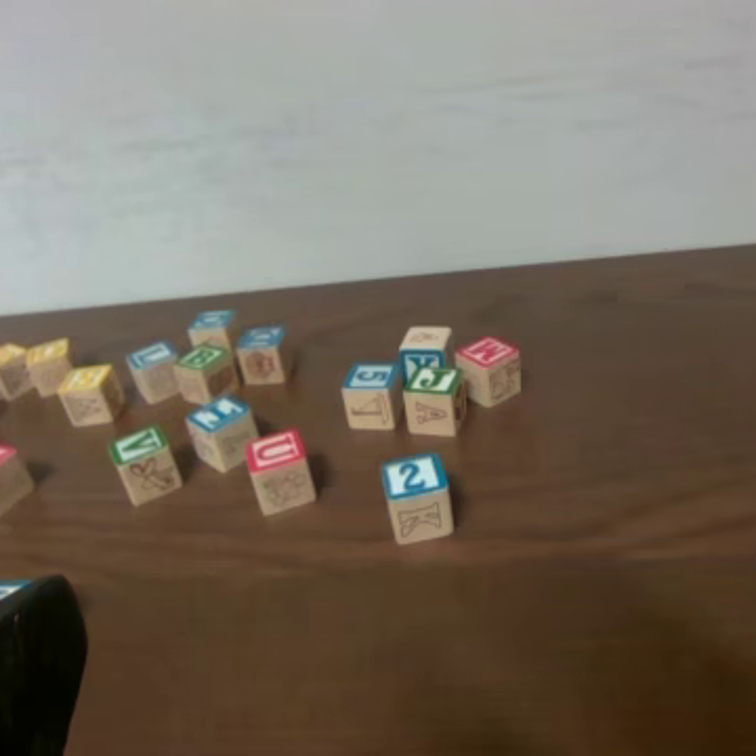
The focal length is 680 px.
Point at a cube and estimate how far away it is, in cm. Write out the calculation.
Pixel: (221, 427)
Endpoints: (213, 401), (235, 467)
Apparent size = sqrt((235 - 213)^2 + (467 - 401)^2) = 70 px
Real size ≈ 4.2 cm
Depth = focal length * real size / apparent size = 680 * 4.2 / 70 = 40.8 cm
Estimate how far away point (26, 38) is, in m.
0.539
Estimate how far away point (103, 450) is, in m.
0.442
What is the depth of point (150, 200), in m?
0.601
